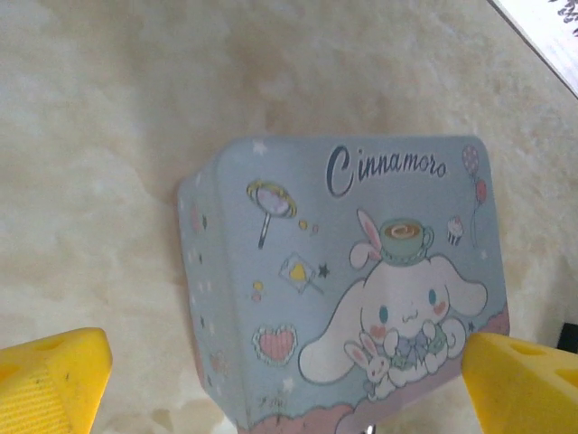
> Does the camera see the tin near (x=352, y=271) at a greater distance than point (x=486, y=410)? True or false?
true
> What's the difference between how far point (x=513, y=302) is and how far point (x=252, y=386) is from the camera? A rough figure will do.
223 mm
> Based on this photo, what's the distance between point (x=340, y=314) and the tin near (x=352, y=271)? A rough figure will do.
19 mm
